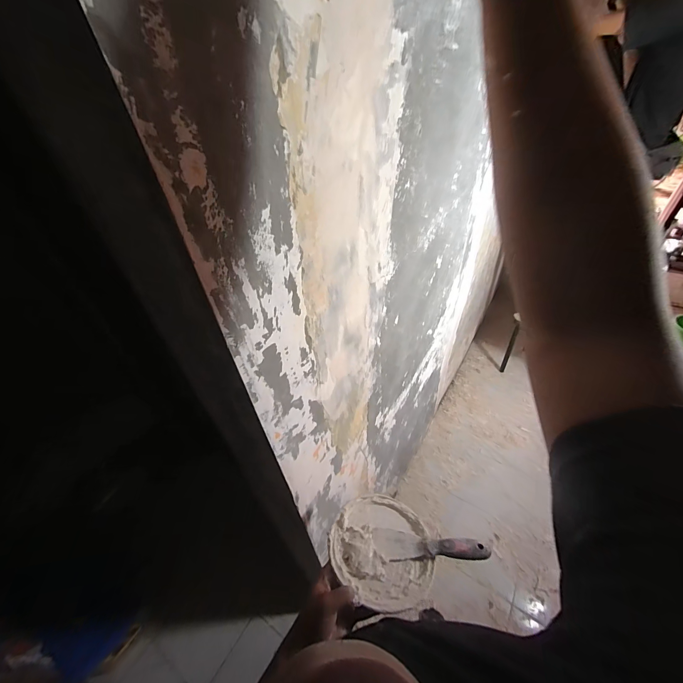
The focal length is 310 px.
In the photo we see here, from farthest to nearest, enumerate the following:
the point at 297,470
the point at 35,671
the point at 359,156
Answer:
1. the point at 35,671
2. the point at 297,470
3. the point at 359,156

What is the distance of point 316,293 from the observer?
39.9 cm

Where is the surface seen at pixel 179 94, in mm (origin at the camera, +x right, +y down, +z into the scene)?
(-99, -151, 192)

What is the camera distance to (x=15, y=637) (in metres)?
1.048

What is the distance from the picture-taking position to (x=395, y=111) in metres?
0.417

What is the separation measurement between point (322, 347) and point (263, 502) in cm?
145.0

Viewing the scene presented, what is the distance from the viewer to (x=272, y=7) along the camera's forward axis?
0.226 metres

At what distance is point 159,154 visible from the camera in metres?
0.192

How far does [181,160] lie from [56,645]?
5.985 feet

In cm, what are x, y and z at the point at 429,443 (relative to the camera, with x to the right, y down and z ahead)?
(54.5, 63.0, 194.5)

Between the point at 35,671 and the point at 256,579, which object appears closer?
the point at 35,671

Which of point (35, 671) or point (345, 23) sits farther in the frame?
point (35, 671)

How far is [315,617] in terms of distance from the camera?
44.5 cm

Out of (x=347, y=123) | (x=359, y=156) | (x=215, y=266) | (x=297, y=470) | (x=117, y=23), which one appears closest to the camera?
(x=117, y=23)

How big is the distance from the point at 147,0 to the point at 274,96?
0.101 meters

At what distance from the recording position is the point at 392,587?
19.48 inches

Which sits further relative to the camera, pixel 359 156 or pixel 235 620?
pixel 235 620

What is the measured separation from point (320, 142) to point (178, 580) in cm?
180.4

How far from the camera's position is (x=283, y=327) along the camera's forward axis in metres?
0.360

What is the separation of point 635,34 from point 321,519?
6.723 ft

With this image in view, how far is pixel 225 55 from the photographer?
0.209 metres

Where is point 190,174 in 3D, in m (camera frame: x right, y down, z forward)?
(-0.102, -0.113, 0.213)

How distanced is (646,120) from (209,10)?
186.8 centimetres
